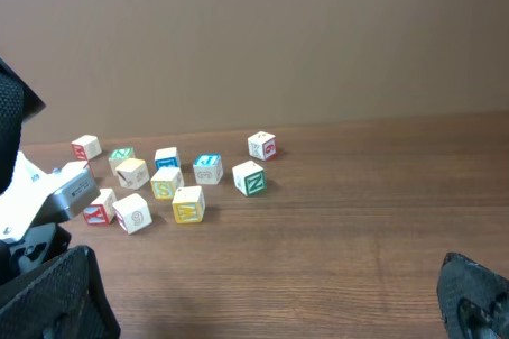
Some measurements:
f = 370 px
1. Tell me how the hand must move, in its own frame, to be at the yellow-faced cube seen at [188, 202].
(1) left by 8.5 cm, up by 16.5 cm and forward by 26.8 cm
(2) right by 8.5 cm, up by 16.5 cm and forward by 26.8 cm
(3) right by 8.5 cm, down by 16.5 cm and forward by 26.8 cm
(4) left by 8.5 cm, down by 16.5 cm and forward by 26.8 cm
(4)
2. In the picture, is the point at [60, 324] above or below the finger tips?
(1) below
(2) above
(1)
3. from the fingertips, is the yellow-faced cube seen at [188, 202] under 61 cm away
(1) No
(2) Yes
(2)
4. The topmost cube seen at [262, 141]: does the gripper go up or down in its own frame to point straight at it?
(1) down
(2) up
(1)
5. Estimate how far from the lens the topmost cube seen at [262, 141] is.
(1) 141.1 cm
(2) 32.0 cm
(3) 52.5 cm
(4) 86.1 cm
(3)
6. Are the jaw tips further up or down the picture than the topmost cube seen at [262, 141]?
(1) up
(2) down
(2)
